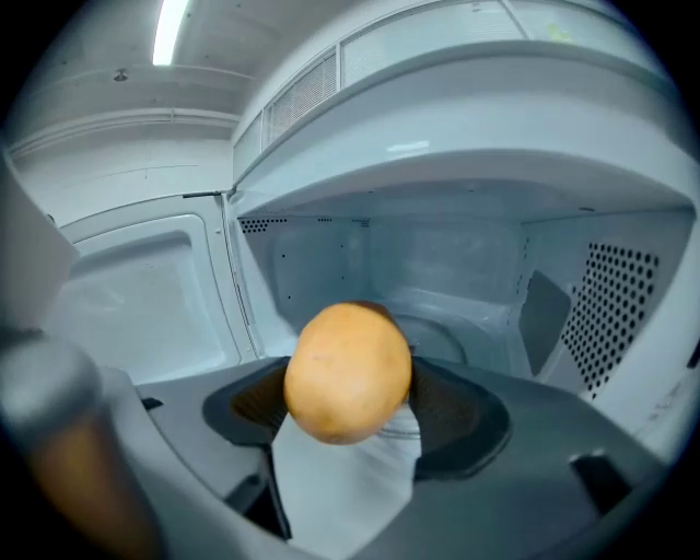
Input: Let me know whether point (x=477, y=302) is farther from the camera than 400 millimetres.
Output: no
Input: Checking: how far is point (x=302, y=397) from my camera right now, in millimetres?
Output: 61 millimetres
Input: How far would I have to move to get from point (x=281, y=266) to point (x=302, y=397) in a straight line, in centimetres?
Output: 17.9 centimetres
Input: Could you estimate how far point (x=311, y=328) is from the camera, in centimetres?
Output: 8.4 centimetres
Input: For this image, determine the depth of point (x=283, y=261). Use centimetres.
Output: 21.2 centimetres
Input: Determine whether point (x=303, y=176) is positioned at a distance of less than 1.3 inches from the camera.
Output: no
